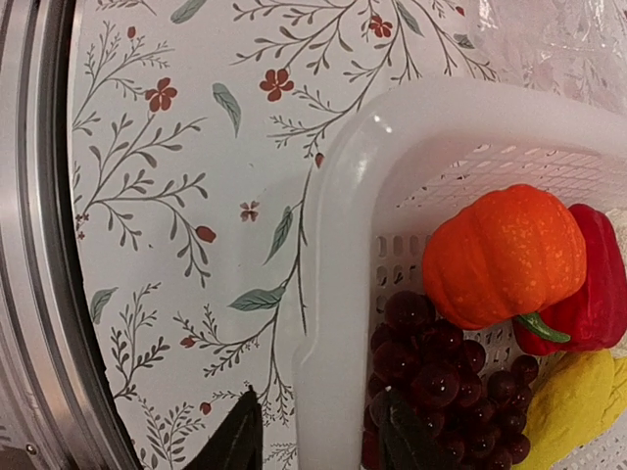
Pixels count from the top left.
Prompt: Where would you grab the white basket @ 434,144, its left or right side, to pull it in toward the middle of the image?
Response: left

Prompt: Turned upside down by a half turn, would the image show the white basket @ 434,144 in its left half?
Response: yes

